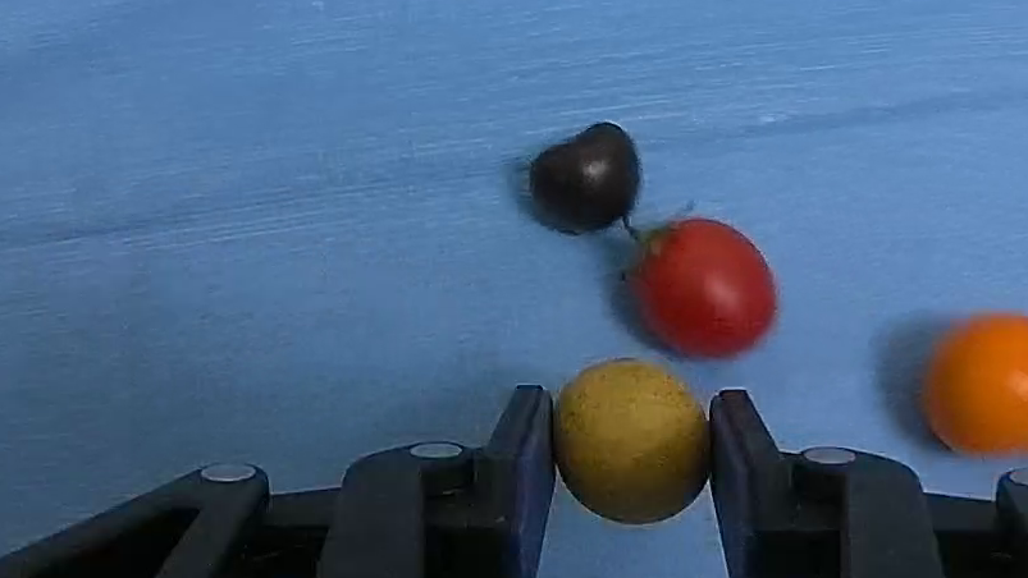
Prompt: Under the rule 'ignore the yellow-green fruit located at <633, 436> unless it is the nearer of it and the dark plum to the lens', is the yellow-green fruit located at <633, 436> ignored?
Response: no

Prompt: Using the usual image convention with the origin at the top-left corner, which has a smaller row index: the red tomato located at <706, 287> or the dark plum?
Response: the dark plum

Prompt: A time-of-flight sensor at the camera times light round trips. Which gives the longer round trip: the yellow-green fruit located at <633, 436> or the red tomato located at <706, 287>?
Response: the red tomato

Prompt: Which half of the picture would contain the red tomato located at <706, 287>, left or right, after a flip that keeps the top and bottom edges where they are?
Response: left

